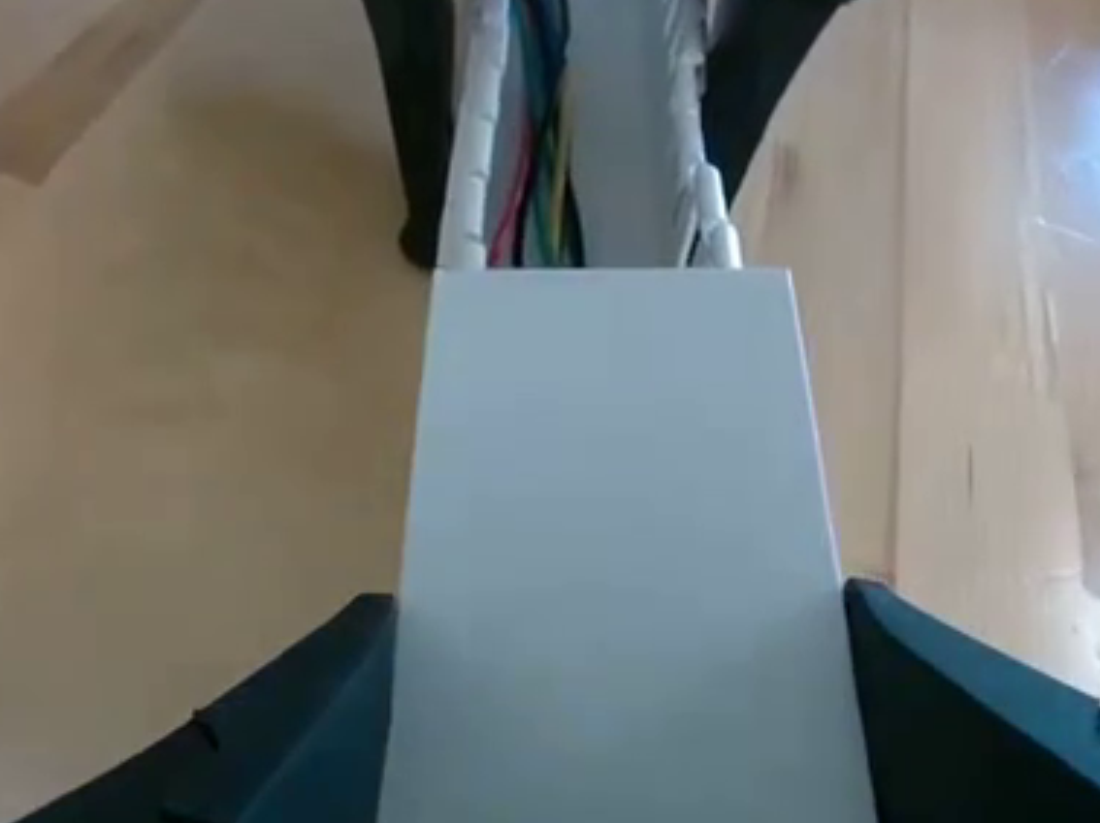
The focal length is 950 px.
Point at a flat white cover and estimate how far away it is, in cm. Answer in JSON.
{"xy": [615, 545], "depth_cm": 9.8}
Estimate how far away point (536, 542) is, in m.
0.10
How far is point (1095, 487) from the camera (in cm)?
21.0
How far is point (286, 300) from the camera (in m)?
0.17
